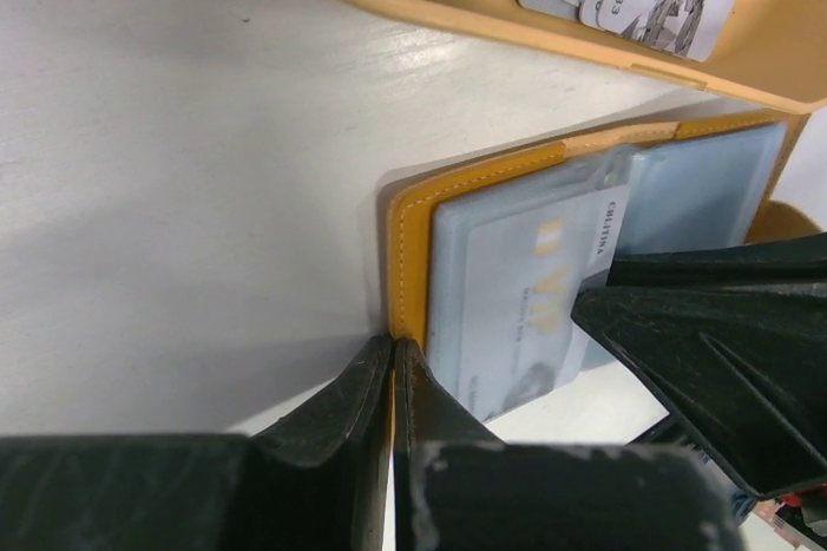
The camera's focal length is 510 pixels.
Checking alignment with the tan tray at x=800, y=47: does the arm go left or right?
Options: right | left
right
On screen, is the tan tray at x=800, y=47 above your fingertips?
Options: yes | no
yes
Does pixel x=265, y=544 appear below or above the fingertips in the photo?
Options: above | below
below
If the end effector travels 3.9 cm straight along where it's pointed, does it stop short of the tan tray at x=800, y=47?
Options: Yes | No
Yes
